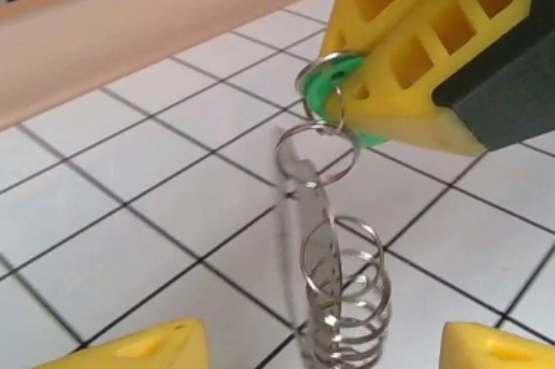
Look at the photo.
From the fingertips, the distance to the tile seen at (2,332) comes to 14.9 in.
From the fingertips, the distance to the green tag comes to 2.6 in.
